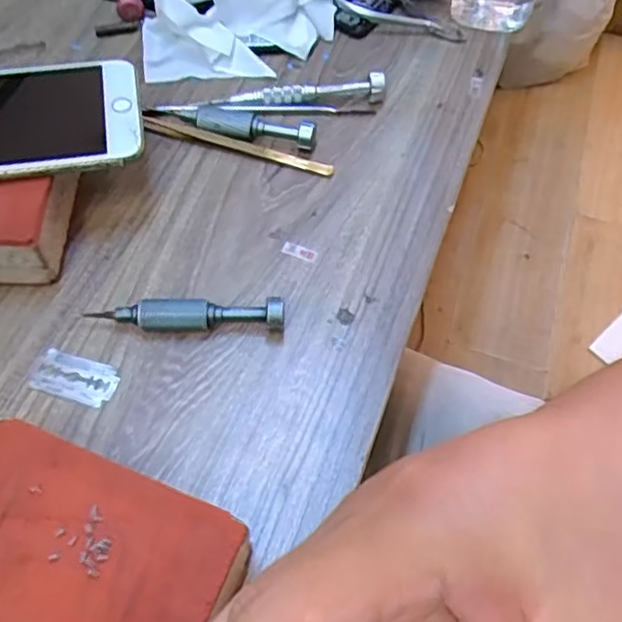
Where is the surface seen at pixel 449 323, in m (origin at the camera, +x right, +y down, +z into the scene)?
(0.265, 0.024, 1.194)

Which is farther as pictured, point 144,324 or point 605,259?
point 605,259

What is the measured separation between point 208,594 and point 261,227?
0.201m

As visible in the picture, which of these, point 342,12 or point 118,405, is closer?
point 118,405

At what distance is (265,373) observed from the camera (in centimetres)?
31.2

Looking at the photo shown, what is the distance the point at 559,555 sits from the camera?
0.482 ft

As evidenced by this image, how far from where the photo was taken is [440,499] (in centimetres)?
15.1

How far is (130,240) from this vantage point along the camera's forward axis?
349mm

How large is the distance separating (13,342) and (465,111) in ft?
1.011

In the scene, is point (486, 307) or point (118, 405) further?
point (486, 307)

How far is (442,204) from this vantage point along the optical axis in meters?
0.373

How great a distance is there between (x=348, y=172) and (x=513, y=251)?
101.9cm

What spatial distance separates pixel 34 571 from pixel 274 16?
374 millimetres

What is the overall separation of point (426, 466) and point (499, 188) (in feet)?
4.405

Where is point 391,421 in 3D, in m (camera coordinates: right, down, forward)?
(0.061, 0.084, 0.478)

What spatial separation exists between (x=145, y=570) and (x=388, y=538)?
0.117 m

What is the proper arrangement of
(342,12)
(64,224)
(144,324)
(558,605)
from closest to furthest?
(558,605) → (144,324) → (64,224) → (342,12)

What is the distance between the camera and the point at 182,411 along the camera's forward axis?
0.300 meters

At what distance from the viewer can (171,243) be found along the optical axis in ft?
1.148

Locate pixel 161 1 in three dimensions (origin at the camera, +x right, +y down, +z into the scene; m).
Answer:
(-0.103, -0.213, 0.431)

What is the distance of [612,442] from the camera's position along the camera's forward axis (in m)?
0.171

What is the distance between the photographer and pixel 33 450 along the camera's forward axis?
0.808ft

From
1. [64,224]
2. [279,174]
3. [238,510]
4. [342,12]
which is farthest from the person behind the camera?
[342,12]
